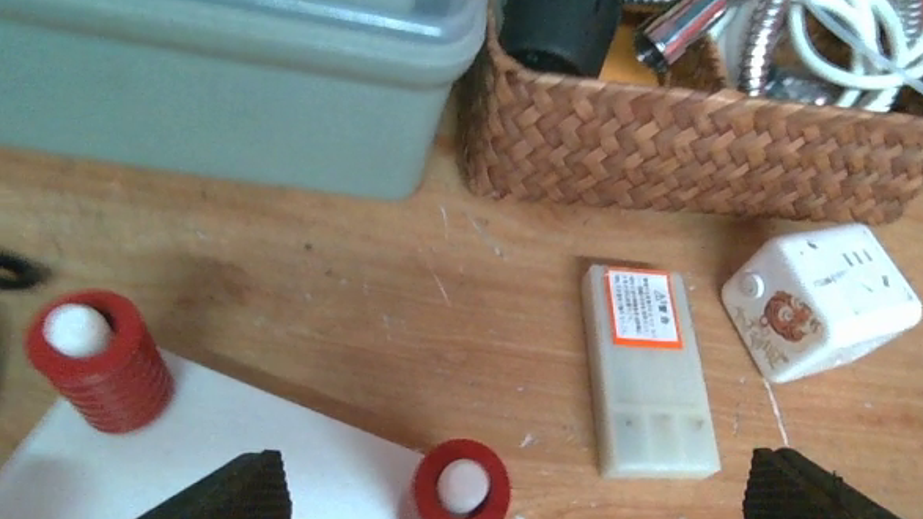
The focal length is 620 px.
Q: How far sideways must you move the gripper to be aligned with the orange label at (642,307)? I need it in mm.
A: 59 millimeters right
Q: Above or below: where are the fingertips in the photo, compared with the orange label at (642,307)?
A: below
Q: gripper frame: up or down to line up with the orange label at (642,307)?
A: down
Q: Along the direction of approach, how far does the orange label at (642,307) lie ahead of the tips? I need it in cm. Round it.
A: 18 centimeters
